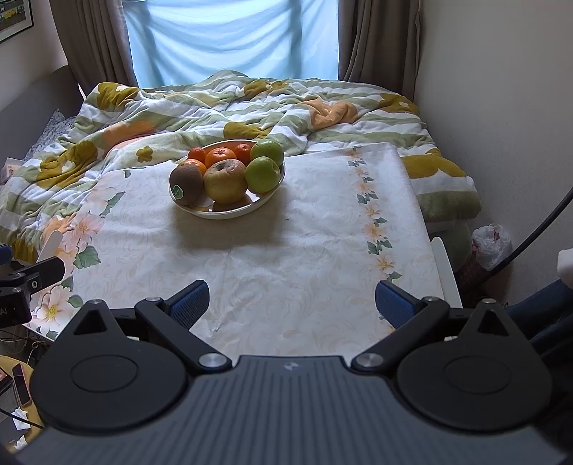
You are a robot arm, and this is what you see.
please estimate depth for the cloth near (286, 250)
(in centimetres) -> approximately 36 centimeters
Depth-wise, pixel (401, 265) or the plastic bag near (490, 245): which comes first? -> pixel (401, 265)
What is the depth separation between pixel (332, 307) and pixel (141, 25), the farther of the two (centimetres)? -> approximately 81 centimeters
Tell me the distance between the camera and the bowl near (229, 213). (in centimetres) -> approximately 37 centimeters
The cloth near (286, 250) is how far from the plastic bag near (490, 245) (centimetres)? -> approximately 68 centimeters
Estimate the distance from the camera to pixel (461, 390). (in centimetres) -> approximately 4 centimeters
